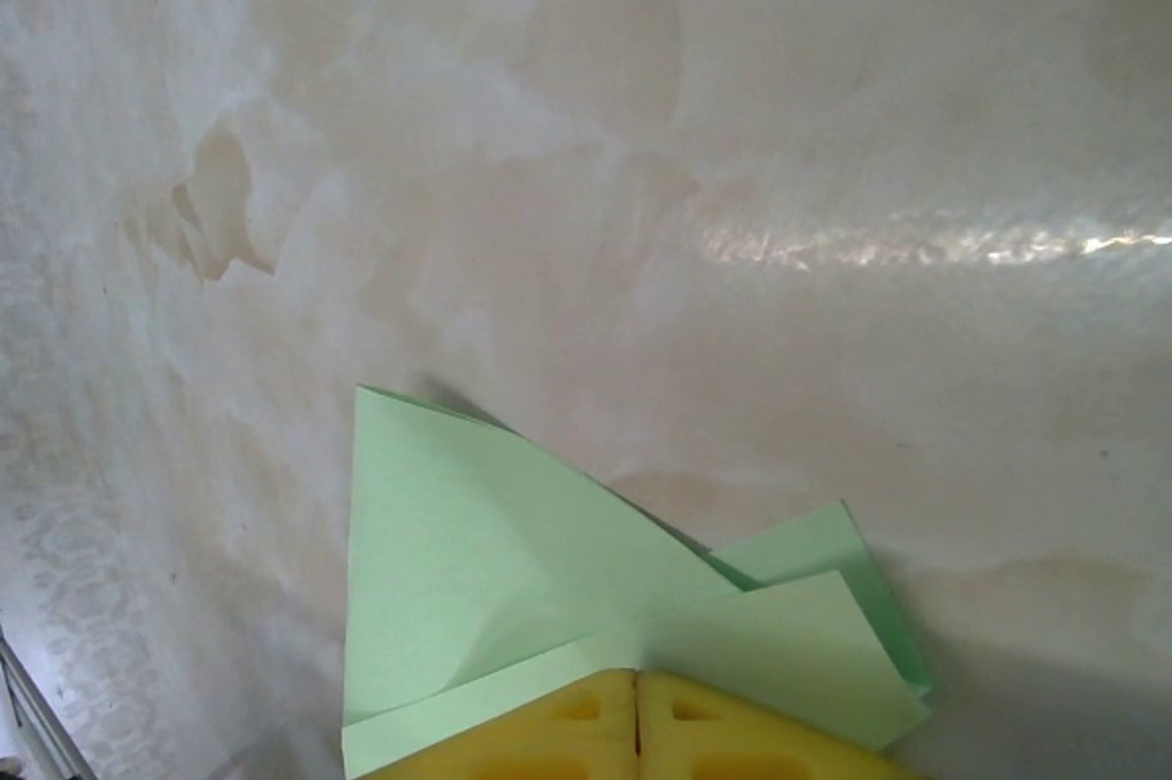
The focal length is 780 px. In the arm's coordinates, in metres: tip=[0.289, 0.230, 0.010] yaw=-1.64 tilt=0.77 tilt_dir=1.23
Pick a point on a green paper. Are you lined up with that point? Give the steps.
Green paper: pixel (492, 557)
Where the gripper would land if lowered straight down: (644, 704)
Gap right in the picture ≈ -0.025 m
Gap up in the picture ≈ 0.013 m
Picture right, in the arm's axes = (cos(yaw), sin(yaw)) = (cos(-1.64), sin(-1.64)) = (-0.069, -0.998)
Picture up, in the arm's axes = (-sin(yaw), cos(yaw)) = (0.998, -0.069)
Move = gap right · picture right + gap up · picture up = -0.025 · (-0.069, -0.998) + 0.013 · (0.998, -0.069) = (0.015, 0.024) m
New position = tip + move = (0.289, 0.230) + (0.015, 0.024) = (0.304, 0.254) m
Length of the move = √(0.015² + 0.024²) = 0.028 m
Lined up (within 0.02 m)? 0.028 ≥ 0.02, so no
